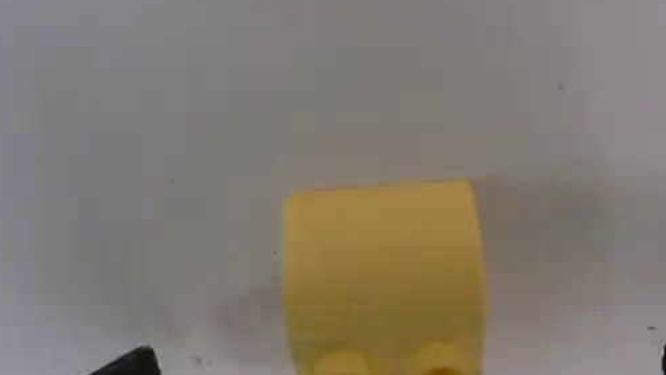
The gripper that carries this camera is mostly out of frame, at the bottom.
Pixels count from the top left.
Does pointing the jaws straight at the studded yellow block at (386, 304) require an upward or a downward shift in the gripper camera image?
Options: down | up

up

